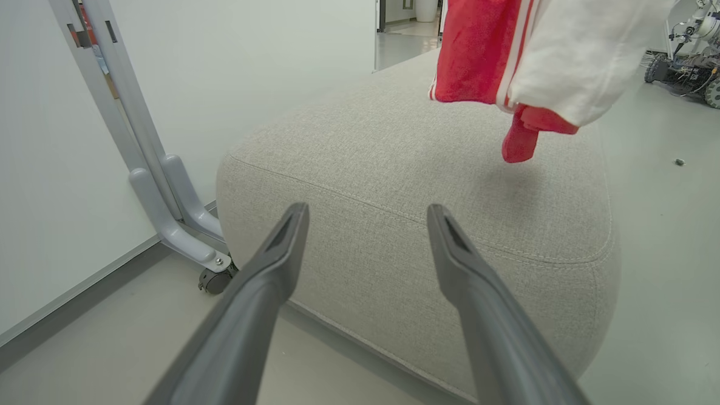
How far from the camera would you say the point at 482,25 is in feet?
0.740

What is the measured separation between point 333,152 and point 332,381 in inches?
14.47

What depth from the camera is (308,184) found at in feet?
1.196

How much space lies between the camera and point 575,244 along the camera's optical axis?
0.887 feet

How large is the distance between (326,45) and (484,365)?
106.3cm

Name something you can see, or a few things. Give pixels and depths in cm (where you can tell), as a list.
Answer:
- wheeled machine (714,79)
- seat (426,187): 32.2 cm
- leg (178,231): 65.1 cm

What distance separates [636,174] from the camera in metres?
0.987

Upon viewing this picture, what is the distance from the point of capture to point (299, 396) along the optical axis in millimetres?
463

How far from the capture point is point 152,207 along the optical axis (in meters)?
0.615

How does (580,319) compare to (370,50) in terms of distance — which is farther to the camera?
(370,50)

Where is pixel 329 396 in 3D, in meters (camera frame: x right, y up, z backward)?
(-0.047, -0.304, -0.464)

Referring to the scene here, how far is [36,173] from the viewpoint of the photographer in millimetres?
447

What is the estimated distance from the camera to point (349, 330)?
0.423 m

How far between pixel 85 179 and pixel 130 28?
11.02 inches

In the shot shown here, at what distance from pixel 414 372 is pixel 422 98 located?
41.5 centimetres

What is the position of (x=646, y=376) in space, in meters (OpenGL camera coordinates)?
(0.483, -0.294, -0.475)

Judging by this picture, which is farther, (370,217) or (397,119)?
(397,119)
